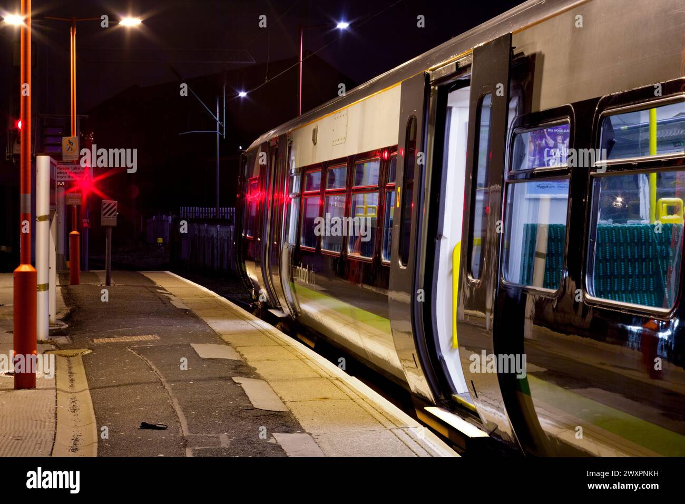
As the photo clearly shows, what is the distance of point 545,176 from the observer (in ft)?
15.3

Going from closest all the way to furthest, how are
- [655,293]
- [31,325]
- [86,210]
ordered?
1. [655,293]
2. [31,325]
3. [86,210]

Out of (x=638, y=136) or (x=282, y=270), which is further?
(x=282, y=270)

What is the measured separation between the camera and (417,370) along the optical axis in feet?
22.1

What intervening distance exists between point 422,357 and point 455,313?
57cm

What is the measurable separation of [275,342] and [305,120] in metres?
3.16

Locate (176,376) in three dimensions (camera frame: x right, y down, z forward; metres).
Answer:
(-1.83, 1.37, 8.60)

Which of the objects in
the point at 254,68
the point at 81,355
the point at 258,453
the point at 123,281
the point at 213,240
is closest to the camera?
the point at 258,453

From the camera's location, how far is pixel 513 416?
5086 millimetres

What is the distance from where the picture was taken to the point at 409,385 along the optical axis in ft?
23.3

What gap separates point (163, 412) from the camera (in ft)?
23.0

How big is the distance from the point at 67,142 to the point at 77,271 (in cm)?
331

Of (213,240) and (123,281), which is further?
(213,240)

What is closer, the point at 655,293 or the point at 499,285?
the point at 655,293

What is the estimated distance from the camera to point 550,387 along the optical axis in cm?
459

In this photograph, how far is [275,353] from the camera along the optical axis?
10016mm

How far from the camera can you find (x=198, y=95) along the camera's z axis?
56.5 m

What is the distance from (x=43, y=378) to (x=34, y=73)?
2812 cm

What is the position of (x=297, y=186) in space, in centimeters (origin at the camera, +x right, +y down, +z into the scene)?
(-64, -93, 1120)

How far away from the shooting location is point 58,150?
2192cm

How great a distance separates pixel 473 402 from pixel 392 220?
2.11 m

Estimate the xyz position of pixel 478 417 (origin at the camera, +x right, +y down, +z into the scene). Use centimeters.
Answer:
(107, 130, 611)

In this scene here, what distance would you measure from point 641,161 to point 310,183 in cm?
695
